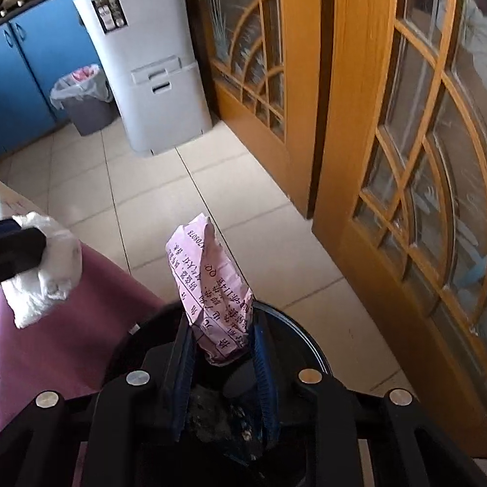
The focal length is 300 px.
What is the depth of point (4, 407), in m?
0.12
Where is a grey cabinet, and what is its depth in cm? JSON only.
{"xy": [153, 70], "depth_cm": 90.2}
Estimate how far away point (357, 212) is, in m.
0.60
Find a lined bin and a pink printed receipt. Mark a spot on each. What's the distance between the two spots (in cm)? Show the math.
Lined bin: at (85, 96), depth ≈ 118.6 cm
Pink printed receipt: at (209, 285), depth ≈ 11.8 cm
Offset in the image plane ≈ 95.4 cm
Depth offset = 118.6 - 11.8 = 106.8 cm
Straight-line distance = √(offset in the image plane² + depth offset²) = √(95.4² + 106.8²) = 143.2 cm
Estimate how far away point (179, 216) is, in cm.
97.0
